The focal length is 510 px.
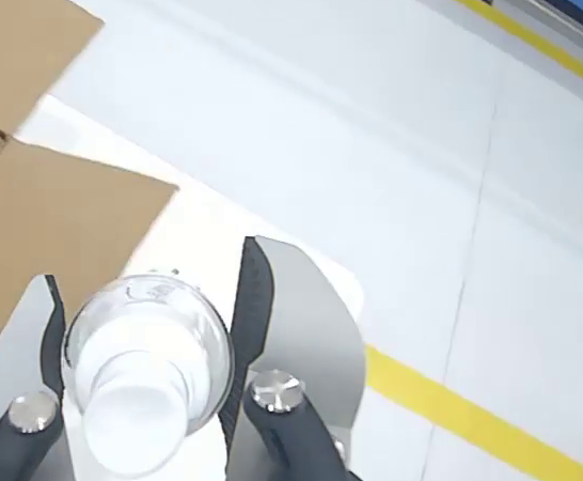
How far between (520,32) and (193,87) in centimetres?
141.1

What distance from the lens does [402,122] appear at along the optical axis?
1.67 meters

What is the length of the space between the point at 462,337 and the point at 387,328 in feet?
0.69

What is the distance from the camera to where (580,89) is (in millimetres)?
2140

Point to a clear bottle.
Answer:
(143, 361)

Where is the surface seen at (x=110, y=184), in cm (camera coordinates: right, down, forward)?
(-10.0, -2.7, 27.4)

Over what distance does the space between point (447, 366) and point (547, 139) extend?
0.99 metres

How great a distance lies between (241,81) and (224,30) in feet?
0.66

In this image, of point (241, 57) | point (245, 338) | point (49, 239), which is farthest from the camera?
point (241, 57)

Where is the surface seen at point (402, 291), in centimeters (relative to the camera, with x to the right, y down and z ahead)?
(26.0, 14.4, 135.2)

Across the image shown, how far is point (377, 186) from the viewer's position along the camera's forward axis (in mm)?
1496

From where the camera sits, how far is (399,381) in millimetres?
1215

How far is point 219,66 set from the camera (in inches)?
58.33

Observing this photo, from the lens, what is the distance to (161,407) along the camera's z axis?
0.08m

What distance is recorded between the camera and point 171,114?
133.6 cm

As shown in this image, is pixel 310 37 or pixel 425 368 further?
pixel 310 37

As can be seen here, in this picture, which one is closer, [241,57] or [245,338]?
[245,338]

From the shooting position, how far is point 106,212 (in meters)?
0.26
